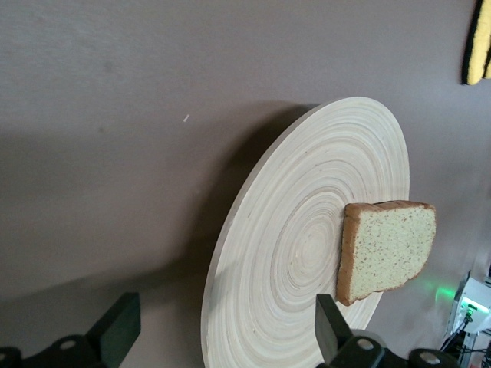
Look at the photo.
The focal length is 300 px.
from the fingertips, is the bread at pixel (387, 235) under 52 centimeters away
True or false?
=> true
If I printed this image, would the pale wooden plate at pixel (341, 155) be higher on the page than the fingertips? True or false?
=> true
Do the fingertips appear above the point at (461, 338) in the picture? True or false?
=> true
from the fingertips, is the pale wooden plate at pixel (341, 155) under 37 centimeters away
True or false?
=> true
